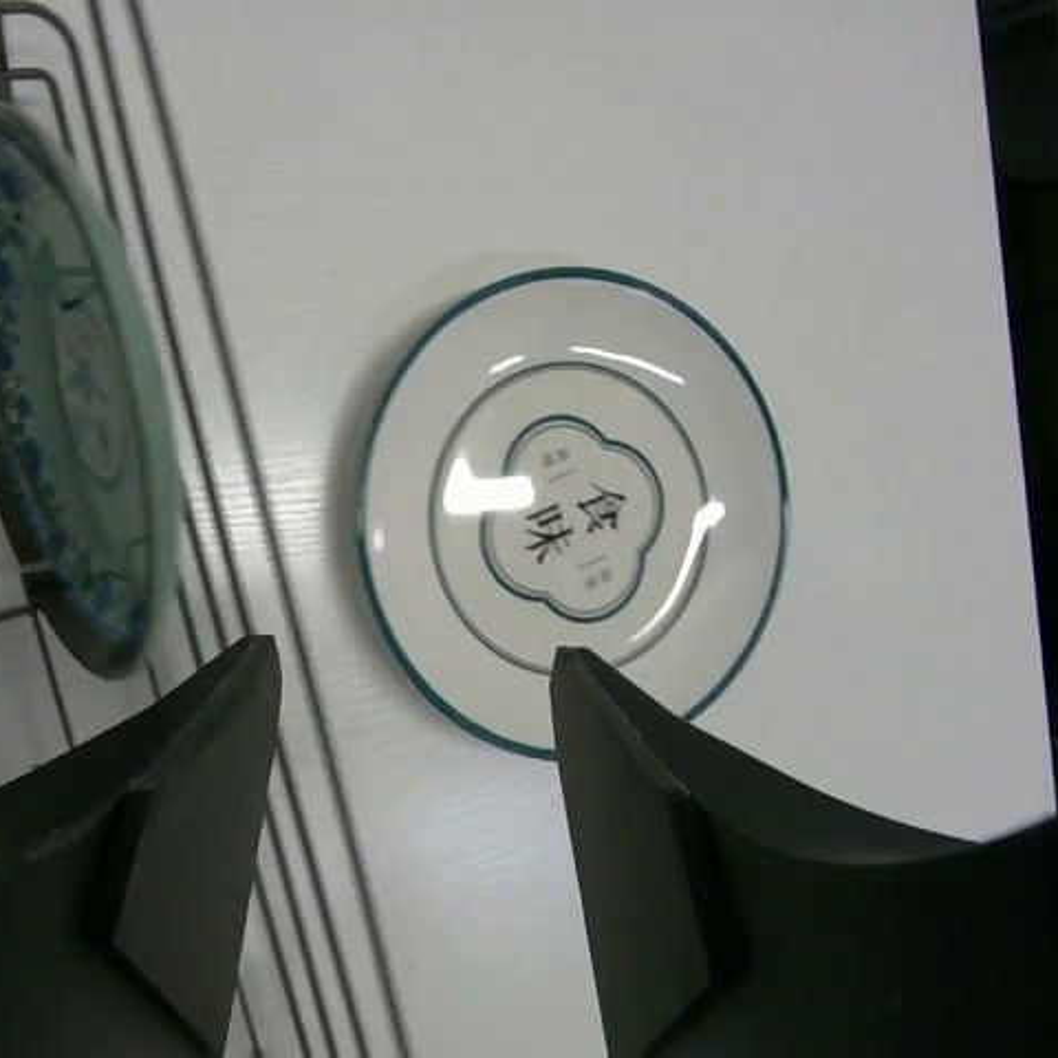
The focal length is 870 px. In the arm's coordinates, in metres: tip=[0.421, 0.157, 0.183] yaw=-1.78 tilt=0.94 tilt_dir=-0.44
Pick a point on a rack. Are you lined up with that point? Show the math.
Rack: at (327, 1008)
Going straight down, the gripper lands at: (269, 620)
Offset right in the picture ≈ 0.023 m
Offset up in the picture ≈ -0.153 m
Picture right, in the arm's axes = (cos(yaw), sin(yaw)) = (cos(-1.78), sin(-1.78)) = (-0.208, -0.978)
Picture up, in the arm's axes = (-sin(yaw), cos(yaw)) = (0.978, -0.208)
Move = offset right · picture right + offset up · picture up = 0.023 · (-0.208, -0.978) + (-0.153) · (0.978, -0.208) = (-0.154, 0.009) m
Goal = tip + move = (0.421, 0.157) + (-0.154, 0.009) = (0.267, 0.166) m
Distance to move = √((-0.154)² + 0.009²) = 0.154 m
Lined up (within 0.02 m)? 0.154 ≥ 0.02, so no
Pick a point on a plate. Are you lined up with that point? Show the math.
Plate: at (571, 483)
Going straight down, the gripper lands at: (269, 620)
Offset right in the picture ≈ 0.127 m
Offset up in the picture ≈ 0.055 m
Picture right, in the arm's axes = (cos(yaw), sin(yaw)) = (cos(-1.78), sin(-1.78)) = (-0.208, -0.978)
Picture up, in the arm's axes = (-sin(yaw), cos(yaw)) = (0.978, -0.208)
Move = offset right · picture right + offset up · picture up = 0.127 · (-0.208, -0.978) + 0.055 · (0.978, -0.208) = (0.027, -0.136) m
Goal = tip + move = (0.421, 0.157) + (0.027, -0.136) = (0.448, 0.021) m
Distance to move = √(0.027² + (-0.136)²) = 0.139 m
Lined up (within 0.02 m)? 0.139 ≥ 0.02, so no
